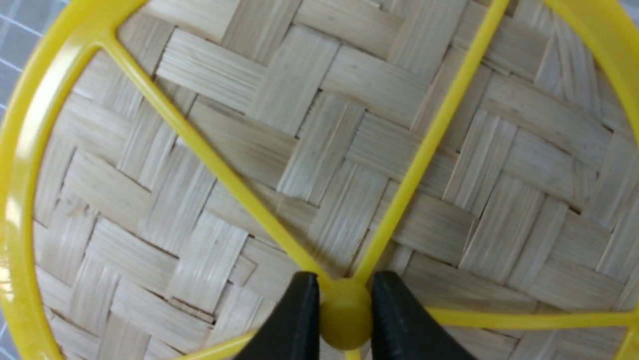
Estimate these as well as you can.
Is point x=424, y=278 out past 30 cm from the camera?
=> No.
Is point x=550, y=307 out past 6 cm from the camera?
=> Yes.
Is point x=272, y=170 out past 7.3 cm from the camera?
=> Yes.
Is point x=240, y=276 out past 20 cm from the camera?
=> No.
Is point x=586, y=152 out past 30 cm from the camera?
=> No.
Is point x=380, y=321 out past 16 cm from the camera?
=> No.
